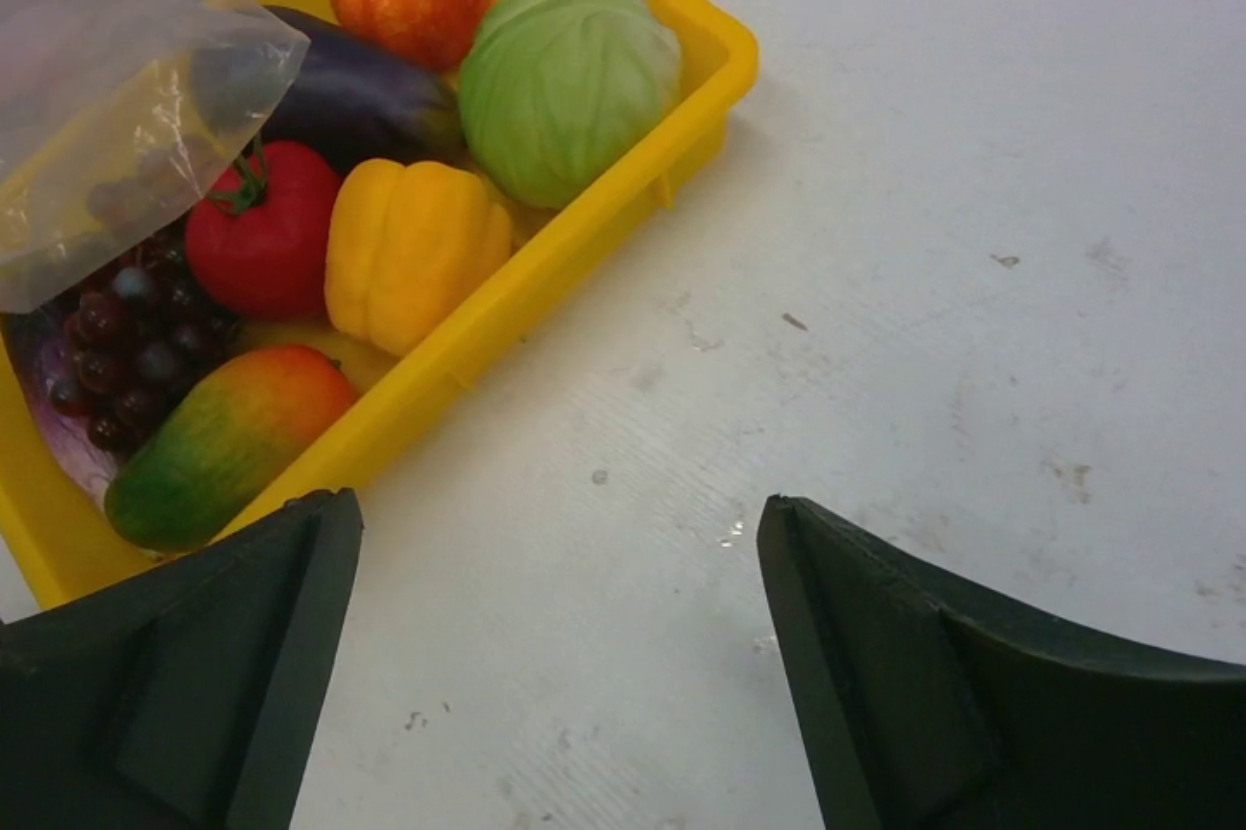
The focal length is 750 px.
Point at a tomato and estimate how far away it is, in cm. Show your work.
Position in the image: (258, 220)
Edges: (247, 317), (271, 144)
Apparent size = sqrt((271 - 247)**2 + (317 - 144)**2) = 175 px
True size ~ 7.9 cm
Distance from the camera = focal length * true size / apparent size = 750 * 7.9 / 175 = 33.9 cm
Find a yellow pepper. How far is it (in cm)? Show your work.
Position in the image: (423, 220)
Edges: (329, 310), (472, 175)
Apparent size = sqrt((472 - 329)**2 + (310 - 175)**2) = 197 px
True size ~ 8.4 cm
Distance from the camera = focal length * true size / apparent size = 750 * 8.4 / 197 = 32.0 cm
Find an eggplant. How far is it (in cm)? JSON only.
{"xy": [366, 108], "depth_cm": 34.7}
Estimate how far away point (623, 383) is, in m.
0.341
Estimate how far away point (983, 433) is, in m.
0.303
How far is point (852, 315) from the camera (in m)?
0.328
